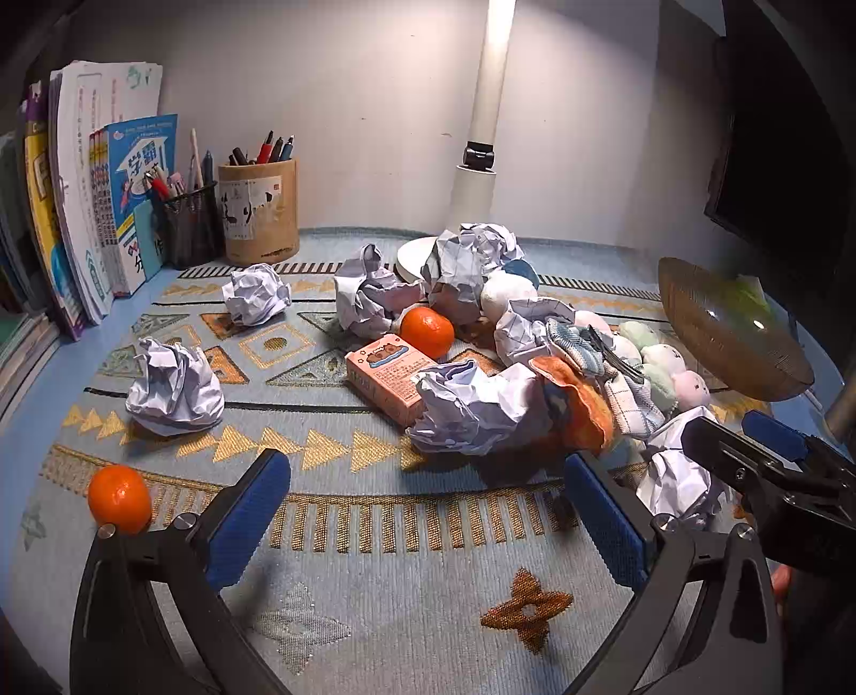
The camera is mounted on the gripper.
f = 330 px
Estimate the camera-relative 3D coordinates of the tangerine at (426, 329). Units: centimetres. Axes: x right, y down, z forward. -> (0.2, -1.8, 21.9)
